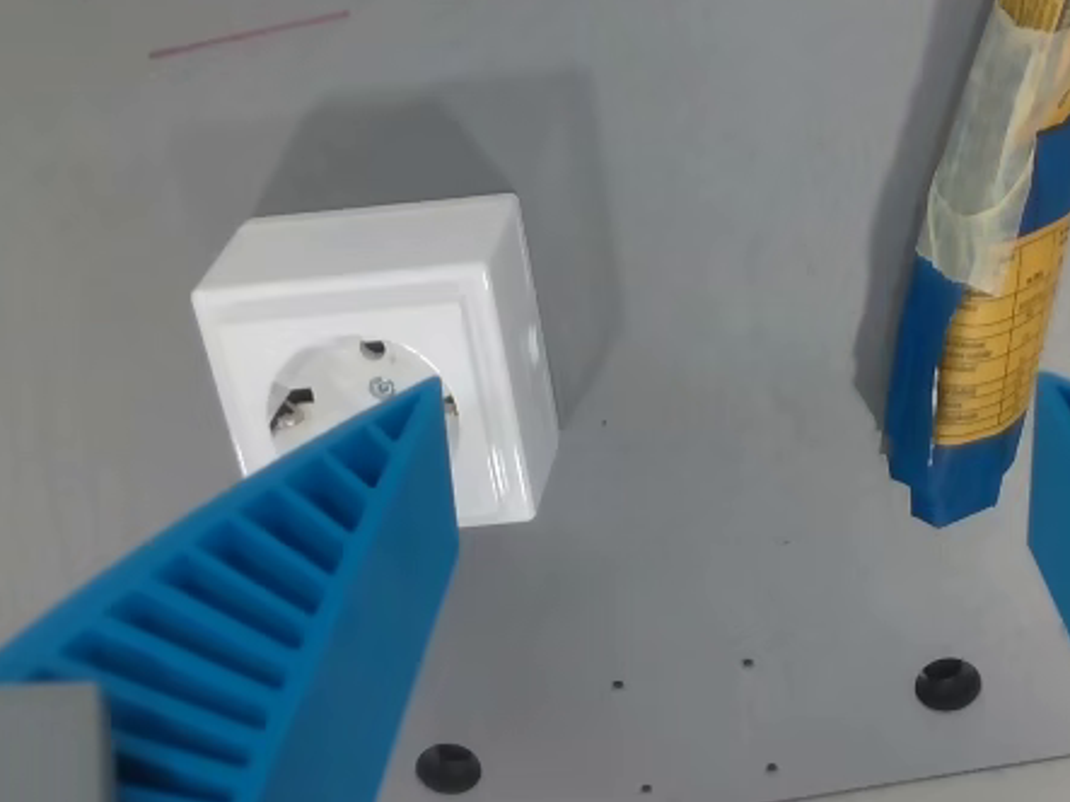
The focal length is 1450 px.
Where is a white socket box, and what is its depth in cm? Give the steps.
Position in the image: (392, 356)
Edges: (219, 386), (543, 354)
Size in pixels = √((543 - 219)² + (386 - 354)²) = 326 px
Real size ≈ 7.1 cm
Depth = focal length × real size / size in pixels = 1450 × 7.1 / 326 = 31.6 cm
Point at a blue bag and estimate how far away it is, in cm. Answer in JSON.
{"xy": [1020, 175], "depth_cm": 30.4}
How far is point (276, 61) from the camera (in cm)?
32.5
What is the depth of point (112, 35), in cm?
32.2
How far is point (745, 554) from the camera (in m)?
0.385
